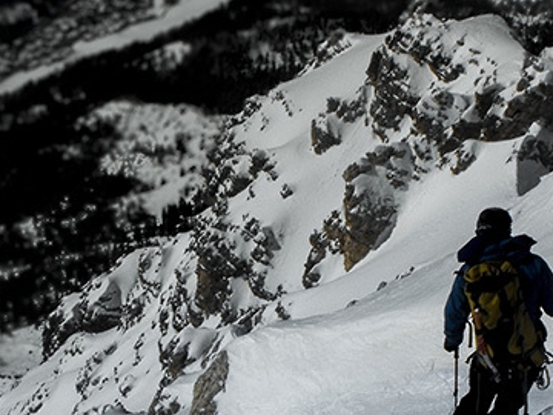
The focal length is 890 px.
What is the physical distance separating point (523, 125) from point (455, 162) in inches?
142

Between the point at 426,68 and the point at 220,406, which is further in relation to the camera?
the point at 426,68

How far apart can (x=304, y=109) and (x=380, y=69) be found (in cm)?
1631

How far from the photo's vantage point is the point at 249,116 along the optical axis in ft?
262

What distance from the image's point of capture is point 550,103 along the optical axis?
1495 inches

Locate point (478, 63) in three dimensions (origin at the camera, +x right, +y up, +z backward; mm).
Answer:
(10516, 7471, -46315)

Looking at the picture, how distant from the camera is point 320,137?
200 ft

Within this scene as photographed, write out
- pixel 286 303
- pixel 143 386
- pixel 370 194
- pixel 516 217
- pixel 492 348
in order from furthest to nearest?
pixel 143 386, pixel 370 194, pixel 286 303, pixel 516 217, pixel 492 348

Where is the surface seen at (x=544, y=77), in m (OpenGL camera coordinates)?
(11.64, 5.65, -38.42)

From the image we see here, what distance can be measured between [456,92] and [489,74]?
2151 mm

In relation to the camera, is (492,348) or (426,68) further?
(426,68)

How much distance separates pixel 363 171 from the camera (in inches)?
1820

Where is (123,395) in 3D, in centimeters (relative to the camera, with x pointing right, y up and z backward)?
(-1001, -1238, -5916)

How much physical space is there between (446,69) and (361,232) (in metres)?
11.0

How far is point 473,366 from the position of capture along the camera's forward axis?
897cm

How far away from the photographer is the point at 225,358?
18.2 meters

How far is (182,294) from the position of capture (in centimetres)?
6891

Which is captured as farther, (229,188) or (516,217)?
(229,188)

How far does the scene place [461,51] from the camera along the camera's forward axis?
157 ft

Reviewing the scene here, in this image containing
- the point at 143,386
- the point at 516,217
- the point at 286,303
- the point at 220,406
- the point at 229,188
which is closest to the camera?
the point at 220,406

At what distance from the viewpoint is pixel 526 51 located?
144 ft

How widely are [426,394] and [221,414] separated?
480cm

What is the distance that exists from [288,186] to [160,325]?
18746 mm
